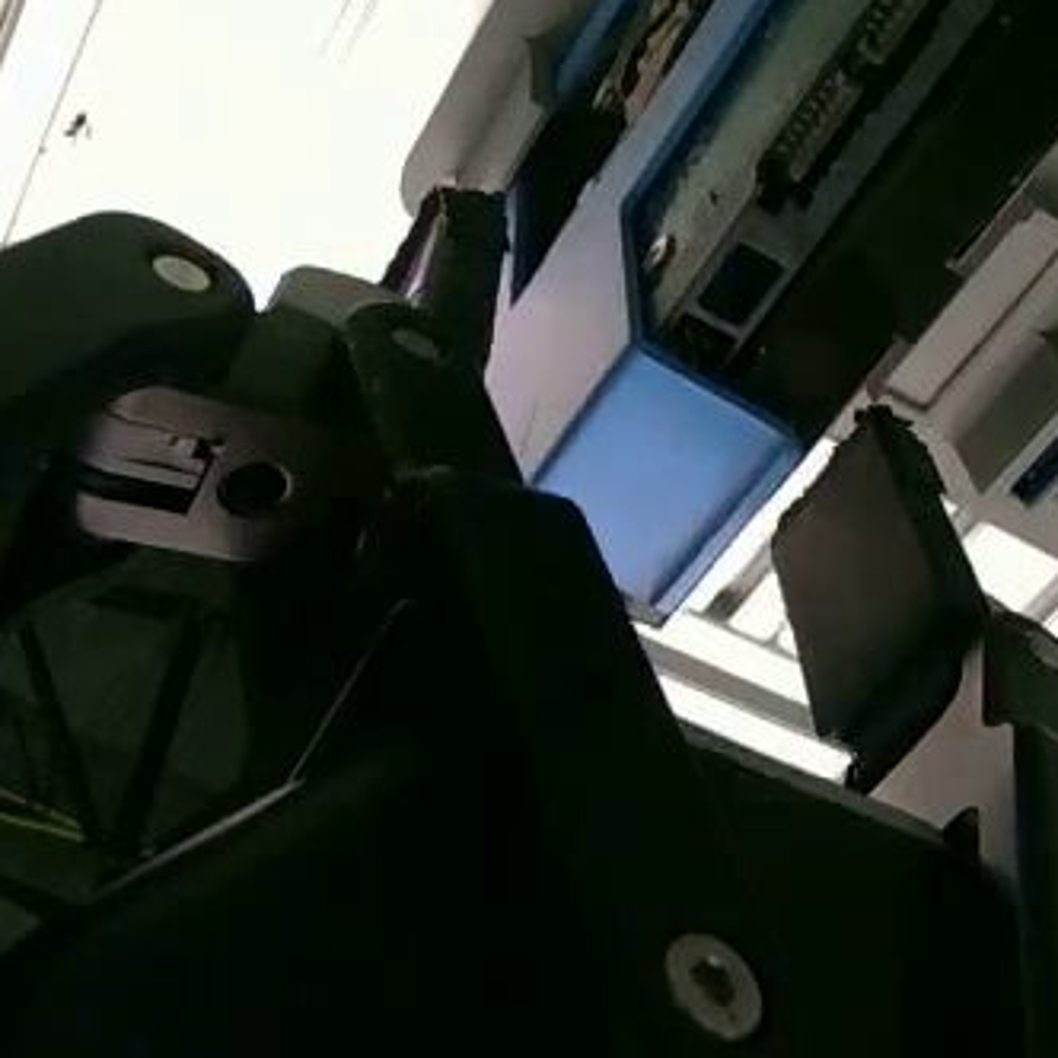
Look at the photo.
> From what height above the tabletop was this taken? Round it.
About 11 in
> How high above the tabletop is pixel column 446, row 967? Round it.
About 9 in
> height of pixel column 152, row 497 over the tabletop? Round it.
About 7 in
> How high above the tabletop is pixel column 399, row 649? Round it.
About 8 in
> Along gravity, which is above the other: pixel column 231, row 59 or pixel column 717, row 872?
Pixel column 717, row 872
